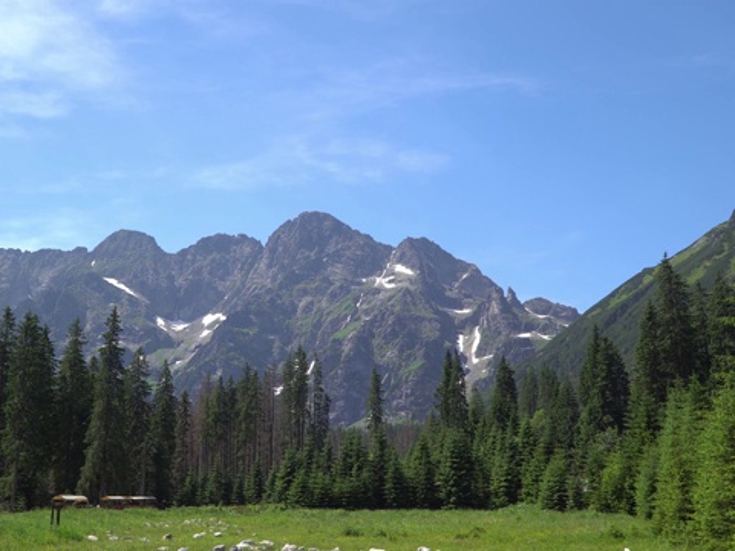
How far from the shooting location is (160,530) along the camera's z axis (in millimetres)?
34810

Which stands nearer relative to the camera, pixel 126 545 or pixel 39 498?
pixel 126 545

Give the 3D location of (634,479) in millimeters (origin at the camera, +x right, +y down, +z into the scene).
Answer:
(22088, 16970, 61696)

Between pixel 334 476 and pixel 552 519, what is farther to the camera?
pixel 334 476

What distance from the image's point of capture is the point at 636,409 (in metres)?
78.9

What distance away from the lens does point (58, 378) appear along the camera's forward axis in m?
69.1

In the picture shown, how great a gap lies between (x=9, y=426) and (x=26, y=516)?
76.1 feet

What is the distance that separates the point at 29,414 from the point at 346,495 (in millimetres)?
32614

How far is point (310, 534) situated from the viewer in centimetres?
3430

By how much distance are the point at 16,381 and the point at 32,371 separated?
64.1 inches

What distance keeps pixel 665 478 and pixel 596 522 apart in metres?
11.4

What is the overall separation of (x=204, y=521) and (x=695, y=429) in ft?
91.9

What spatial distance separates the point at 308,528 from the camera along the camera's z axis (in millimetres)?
38687

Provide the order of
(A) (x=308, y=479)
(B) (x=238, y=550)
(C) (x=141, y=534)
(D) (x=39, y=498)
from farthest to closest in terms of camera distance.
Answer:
1. (A) (x=308, y=479)
2. (D) (x=39, y=498)
3. (C) (x=141, y=534)
4. (B) (x=238, y=550)

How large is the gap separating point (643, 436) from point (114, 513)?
157 ft

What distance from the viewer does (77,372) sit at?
72009 millimetres

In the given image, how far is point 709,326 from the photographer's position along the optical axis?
80.9 meters

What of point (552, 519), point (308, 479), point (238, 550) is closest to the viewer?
point (238, 550)

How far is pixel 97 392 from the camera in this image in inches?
2566

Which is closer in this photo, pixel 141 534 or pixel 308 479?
pixel 141 534

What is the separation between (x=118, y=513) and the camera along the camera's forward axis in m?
46.9

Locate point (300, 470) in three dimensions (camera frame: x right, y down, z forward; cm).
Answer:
(-719, 2090, 7720)

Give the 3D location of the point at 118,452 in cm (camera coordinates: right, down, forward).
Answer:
(-2270, 1612, 6464)
